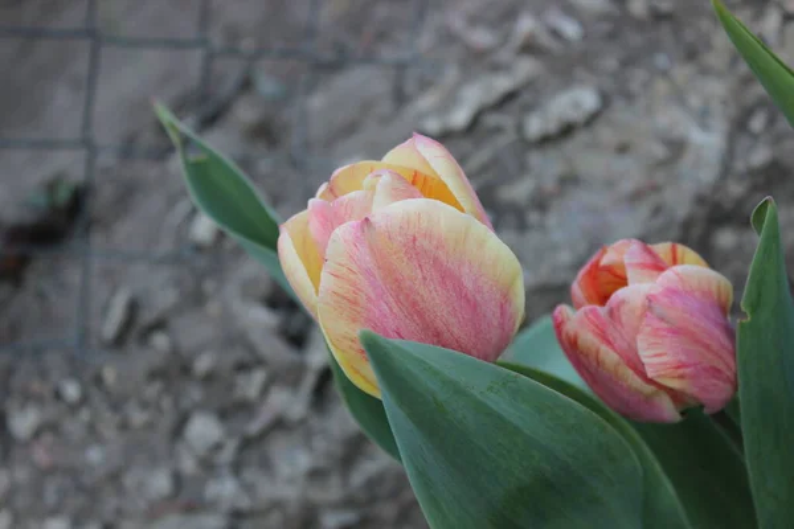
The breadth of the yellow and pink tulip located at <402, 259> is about 5.3 centimeters.
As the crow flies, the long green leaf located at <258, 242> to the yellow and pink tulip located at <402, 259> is 10.8 centimeters.
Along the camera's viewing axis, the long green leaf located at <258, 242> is 38.9 centimeters out.
